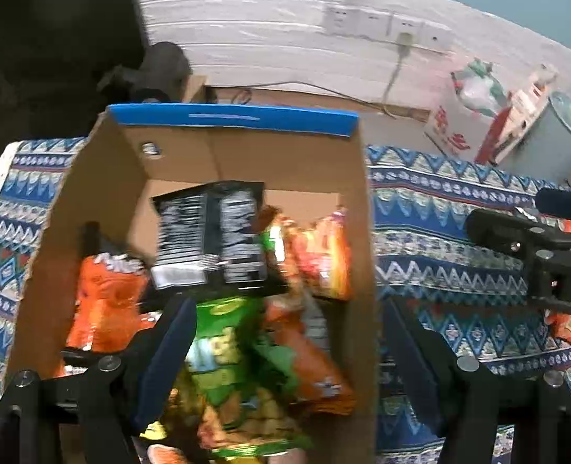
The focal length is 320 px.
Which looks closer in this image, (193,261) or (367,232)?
(193,261)

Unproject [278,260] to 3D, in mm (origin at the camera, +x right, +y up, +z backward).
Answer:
(-5, -20, -218)

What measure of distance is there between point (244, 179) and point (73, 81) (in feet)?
1.742

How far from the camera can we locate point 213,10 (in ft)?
2.227

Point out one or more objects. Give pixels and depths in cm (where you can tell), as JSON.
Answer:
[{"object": "black packet", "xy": [210, 232], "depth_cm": 19.6}, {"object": "pale bucket", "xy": [562, 132]}, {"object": "open cardboard box", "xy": [232, 122], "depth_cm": 25.5}]

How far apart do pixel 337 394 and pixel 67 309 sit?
0.687 ft

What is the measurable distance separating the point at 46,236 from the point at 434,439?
34.8cm

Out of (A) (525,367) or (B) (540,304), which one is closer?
(B) (540,304)

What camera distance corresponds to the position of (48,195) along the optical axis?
13.01 inches

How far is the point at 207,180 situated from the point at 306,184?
0.104m

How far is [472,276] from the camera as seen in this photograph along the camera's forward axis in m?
0.296

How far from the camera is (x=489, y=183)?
33.7cm

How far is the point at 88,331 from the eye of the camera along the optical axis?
0.187m

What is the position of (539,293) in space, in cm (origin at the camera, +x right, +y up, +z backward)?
(8.7, -2.3, -8.4)

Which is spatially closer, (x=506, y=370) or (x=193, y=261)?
(x=193, y=261)

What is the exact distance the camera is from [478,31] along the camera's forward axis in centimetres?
61.4

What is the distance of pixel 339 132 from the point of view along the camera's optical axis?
0.829 ft

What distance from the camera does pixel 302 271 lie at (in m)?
0.246
